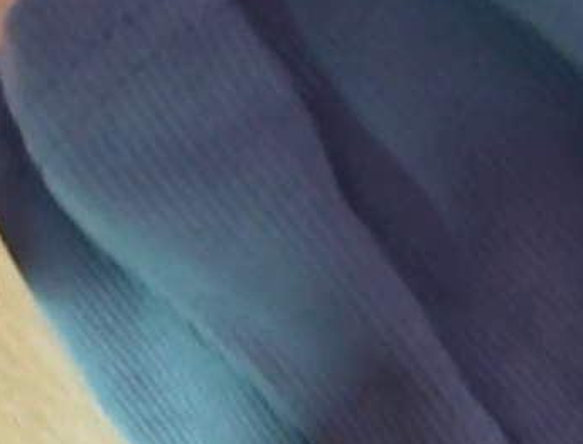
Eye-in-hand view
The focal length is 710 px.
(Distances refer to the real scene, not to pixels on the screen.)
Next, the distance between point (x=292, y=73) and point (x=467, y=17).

Close to 0.9 inches.

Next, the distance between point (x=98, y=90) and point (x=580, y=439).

Close to 3.0 inches.

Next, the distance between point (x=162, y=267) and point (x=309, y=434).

Close to 1.1 inches.

